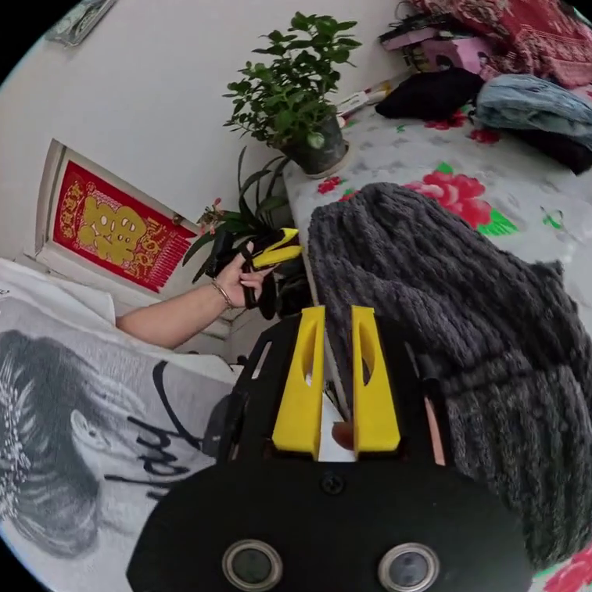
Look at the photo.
how far the surface at (483, 195) from the surface at (302, 166)
Measure in inches. Digits only. Answer: 19.7
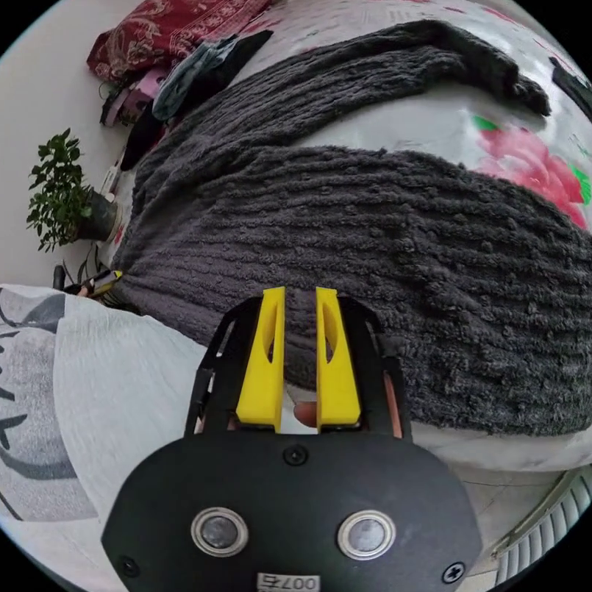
how far the surface at (302, 145) from the surface at (395, 254)
Measure in inches. Digits only. Answer: 8.0
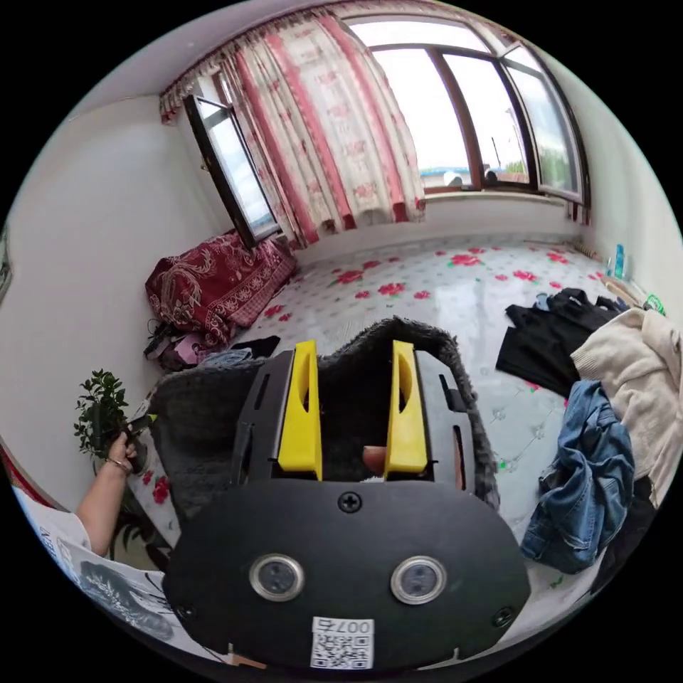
how far the surface at (391, 294) from the surface at (299, 206)
Measure in inches. Digits only. Answer: 38.1
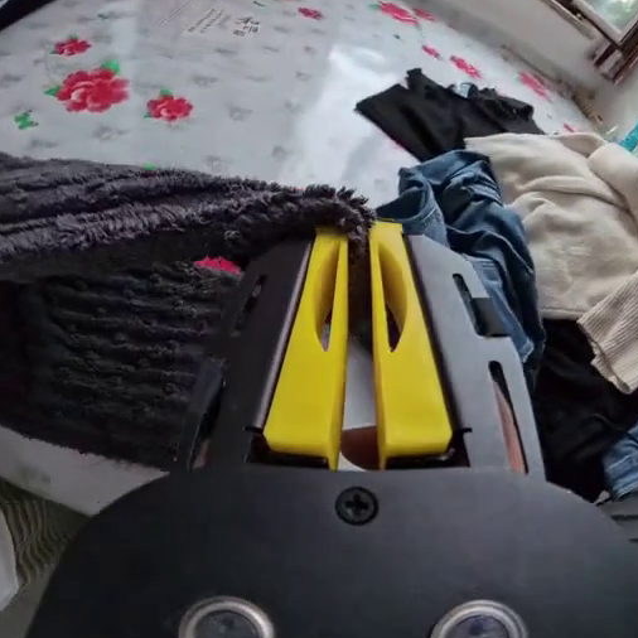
how far the surface at (402, 30) from the surface at (546, 415)
Measure in inches. Digits only. Answer: 48.8
